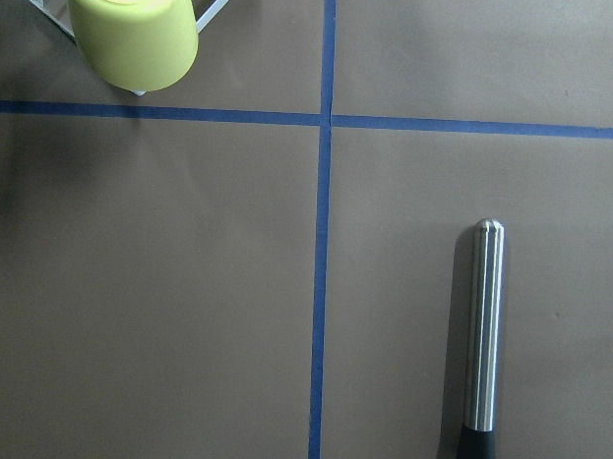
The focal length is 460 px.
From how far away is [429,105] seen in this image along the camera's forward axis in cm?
38.3

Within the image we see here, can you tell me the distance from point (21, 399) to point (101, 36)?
30.4 centimetres

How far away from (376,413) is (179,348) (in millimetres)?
174

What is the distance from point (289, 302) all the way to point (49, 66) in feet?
0.90

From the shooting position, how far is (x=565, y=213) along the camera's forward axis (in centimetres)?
39.0

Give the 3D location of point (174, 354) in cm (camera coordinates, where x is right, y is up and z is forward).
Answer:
(-10.9, -10.4, 37.9)

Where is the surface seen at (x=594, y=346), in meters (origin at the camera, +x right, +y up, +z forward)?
(0.251, -0.102, 0.393)

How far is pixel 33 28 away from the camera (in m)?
0.37

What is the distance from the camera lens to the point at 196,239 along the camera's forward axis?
0.38 meters

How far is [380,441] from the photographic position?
38.8 cm

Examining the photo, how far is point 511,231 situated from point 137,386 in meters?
0.34

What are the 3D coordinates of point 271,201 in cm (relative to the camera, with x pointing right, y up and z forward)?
(-2.9, 2.3, 38.0)

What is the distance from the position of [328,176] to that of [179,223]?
0.13m

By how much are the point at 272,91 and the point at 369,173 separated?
0.344ft

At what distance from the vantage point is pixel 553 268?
0.39 metres

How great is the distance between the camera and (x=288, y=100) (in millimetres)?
379

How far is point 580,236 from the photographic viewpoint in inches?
15.39

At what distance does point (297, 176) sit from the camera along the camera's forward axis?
0.38m
